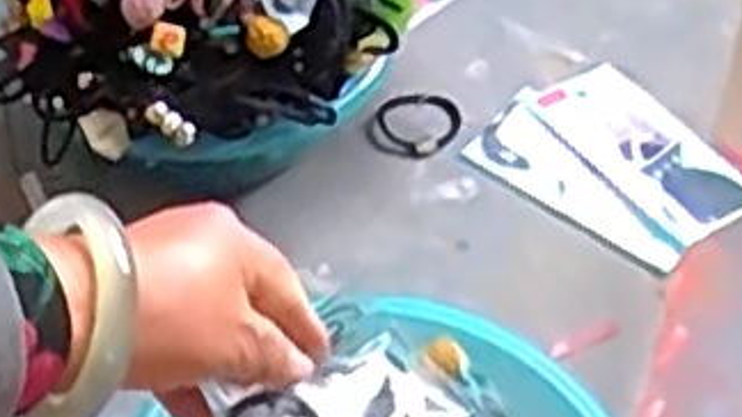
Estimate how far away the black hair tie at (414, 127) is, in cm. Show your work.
Opposite edges: (365, 126), (462, 126)
Real size ≈ 5.7 cm
Apparent size = 462 − 365 = 97 px
Focal length ≈ 1420 px
Depth = focal length × real size ÷ apparent size = 1420 × 5.7 ÷ 97 = 83.4 cm
